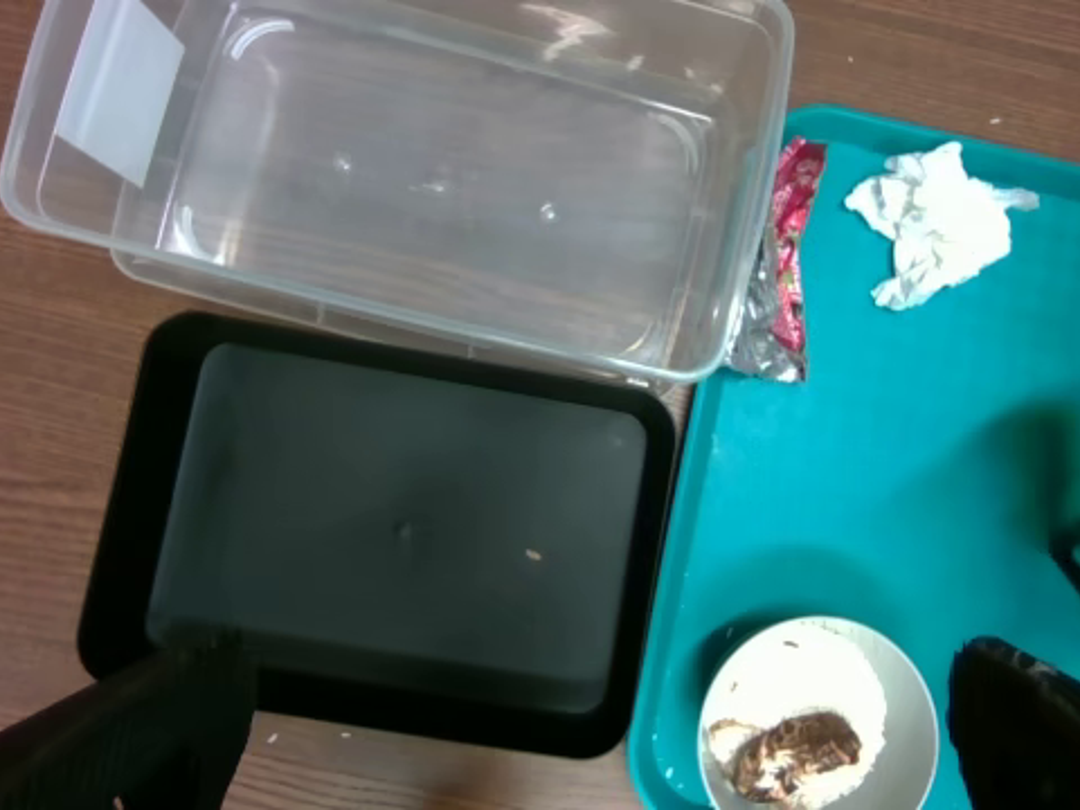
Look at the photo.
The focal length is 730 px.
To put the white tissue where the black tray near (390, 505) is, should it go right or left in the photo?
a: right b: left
b
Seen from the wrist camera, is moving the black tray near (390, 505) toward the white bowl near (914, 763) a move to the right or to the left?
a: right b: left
a
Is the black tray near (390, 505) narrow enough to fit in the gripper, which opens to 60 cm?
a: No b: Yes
b
